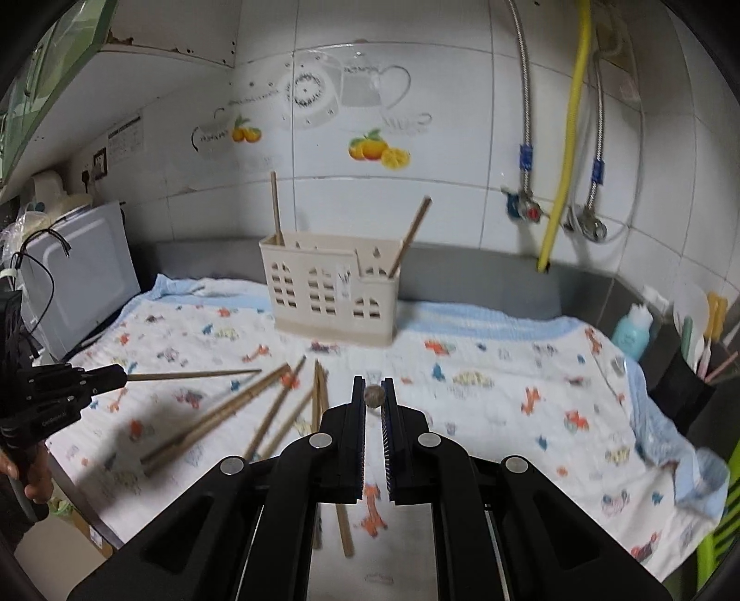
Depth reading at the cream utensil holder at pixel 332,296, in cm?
38.2
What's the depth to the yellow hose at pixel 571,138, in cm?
29.0
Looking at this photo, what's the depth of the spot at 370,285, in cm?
36.2
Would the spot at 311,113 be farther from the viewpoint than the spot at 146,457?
Yes
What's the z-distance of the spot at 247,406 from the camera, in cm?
30.8
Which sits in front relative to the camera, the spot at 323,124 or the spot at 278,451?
spot at 278,451
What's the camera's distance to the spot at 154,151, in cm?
42.9
